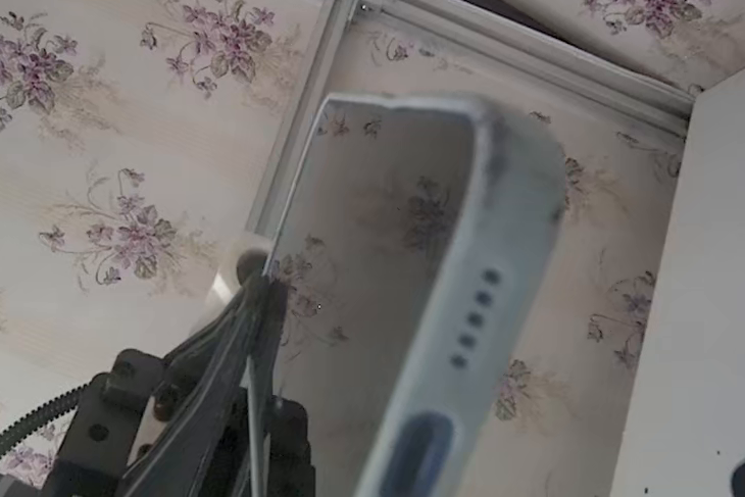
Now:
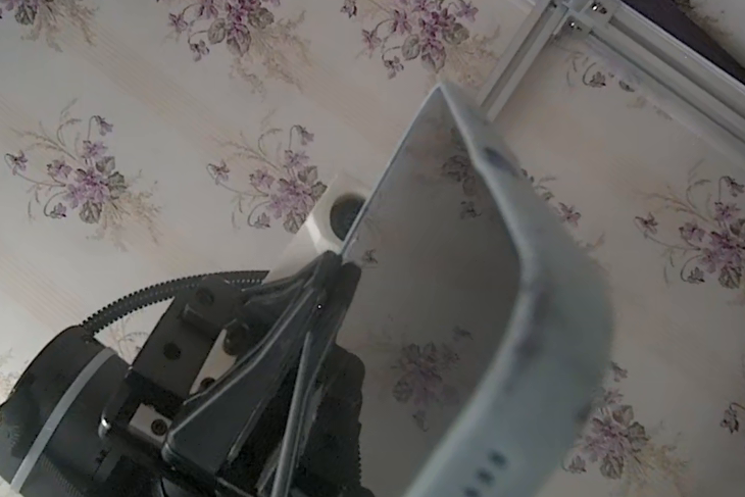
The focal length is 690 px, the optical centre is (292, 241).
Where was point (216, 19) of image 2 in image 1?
[12, 83]
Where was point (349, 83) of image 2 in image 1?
[166, 113]
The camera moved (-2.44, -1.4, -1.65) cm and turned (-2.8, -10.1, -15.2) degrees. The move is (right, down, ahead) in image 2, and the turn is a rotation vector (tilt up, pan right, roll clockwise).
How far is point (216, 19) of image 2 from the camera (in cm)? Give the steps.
Match in image 1: (12, 83)
Lens distortion: small, but non-square pixels can throw off triangulation
Depth by eye ~ 74.6 cm
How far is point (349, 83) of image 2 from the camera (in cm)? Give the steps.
Match in image 1: (166, 113)
Lens distortion: small, but non-square pixels can throw off triangulation
Depth by eye ~ 73.6 cm
